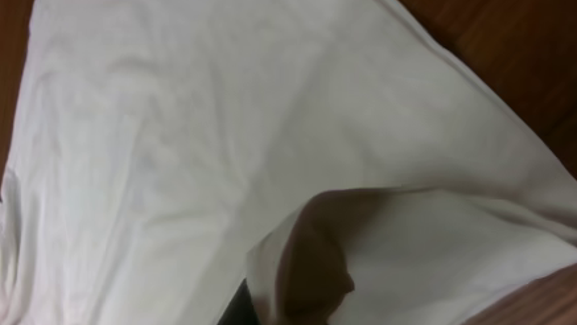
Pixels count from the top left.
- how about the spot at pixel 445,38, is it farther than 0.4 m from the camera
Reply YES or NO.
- NO
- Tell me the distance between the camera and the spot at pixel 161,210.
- about 0.276 m
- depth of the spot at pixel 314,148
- about 0.198 m
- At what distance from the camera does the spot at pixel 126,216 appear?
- about 0.302 m
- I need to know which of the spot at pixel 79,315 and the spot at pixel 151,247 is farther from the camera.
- the spot at pixel 79,315
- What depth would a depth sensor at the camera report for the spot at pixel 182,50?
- about 0.239 m
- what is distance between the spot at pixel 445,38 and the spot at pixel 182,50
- about 0.145 m
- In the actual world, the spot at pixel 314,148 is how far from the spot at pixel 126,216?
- about 0.171 m
